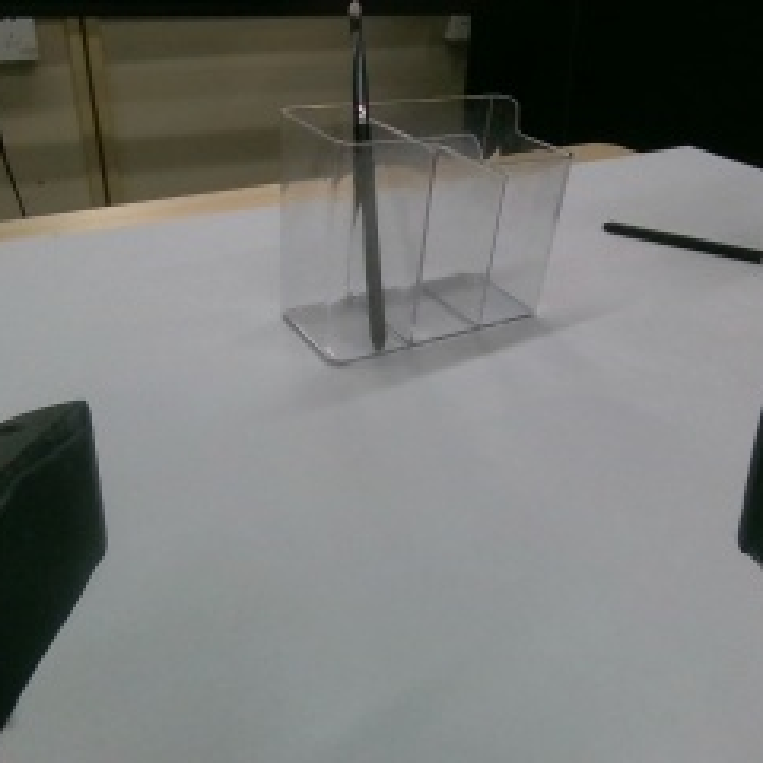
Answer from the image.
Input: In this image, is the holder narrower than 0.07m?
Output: No.
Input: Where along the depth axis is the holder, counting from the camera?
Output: About 0.29m.
